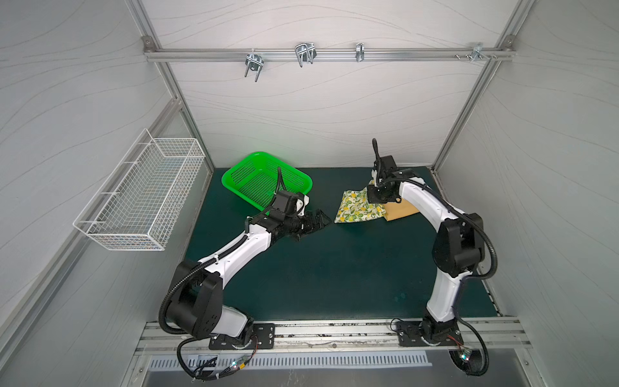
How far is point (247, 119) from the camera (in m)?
1.044
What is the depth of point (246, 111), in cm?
101.2
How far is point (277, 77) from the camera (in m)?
0.885
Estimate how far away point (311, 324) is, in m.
0.787
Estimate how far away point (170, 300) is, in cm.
43.9
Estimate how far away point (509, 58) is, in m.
0.815
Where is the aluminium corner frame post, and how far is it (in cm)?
(508, 45), 79.8 cm
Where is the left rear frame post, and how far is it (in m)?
(169, 77), 0.875 m
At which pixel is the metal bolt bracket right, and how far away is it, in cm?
(478, 51), 78.5 cm
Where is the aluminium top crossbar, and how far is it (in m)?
(464, 53), 0.818 m
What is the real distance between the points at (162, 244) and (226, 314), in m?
0.243
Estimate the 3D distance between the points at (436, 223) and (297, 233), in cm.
39.3
